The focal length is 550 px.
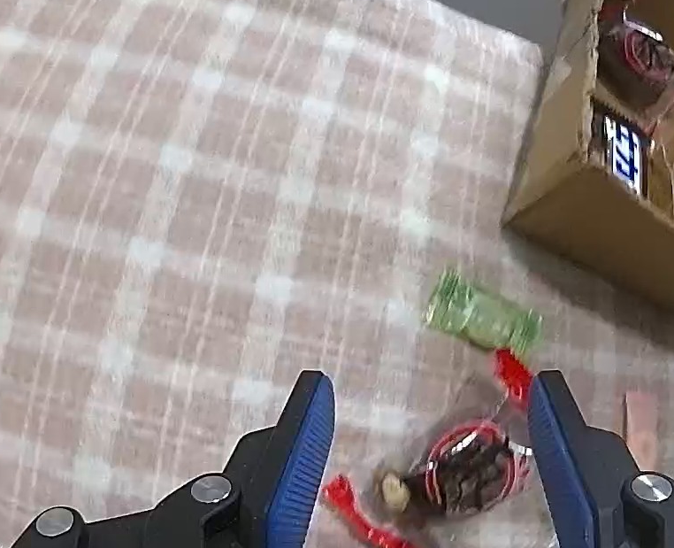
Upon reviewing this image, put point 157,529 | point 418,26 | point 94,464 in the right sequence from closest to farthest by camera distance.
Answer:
1. point 157,529
2. point 94,464
3. point 418,26

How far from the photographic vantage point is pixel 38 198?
0.598ft

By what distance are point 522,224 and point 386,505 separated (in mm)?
126

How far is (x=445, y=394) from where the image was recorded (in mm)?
199

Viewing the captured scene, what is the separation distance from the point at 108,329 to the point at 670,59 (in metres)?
0.289

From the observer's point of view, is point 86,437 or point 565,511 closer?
point 565,511

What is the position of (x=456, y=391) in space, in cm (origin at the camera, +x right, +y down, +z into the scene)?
(4.4, 4.5, 20.0)

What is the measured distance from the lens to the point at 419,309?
20.5 cm

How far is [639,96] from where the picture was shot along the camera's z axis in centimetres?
24.7

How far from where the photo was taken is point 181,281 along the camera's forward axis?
188 mm

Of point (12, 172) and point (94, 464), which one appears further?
point (12, 172)

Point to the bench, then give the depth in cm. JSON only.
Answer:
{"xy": [88, 187], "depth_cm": 18.8}

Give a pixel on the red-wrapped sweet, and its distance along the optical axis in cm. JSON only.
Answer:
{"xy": [455, 466], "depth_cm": 16.4}

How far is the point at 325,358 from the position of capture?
7.58 inches

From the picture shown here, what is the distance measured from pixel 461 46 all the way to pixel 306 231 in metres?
0.128

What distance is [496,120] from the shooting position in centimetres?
24.1

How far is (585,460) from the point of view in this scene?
0.080 m

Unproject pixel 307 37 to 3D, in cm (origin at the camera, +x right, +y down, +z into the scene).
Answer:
(-1.6, -10.5, 22.8)

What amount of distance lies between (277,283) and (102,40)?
0.429ft
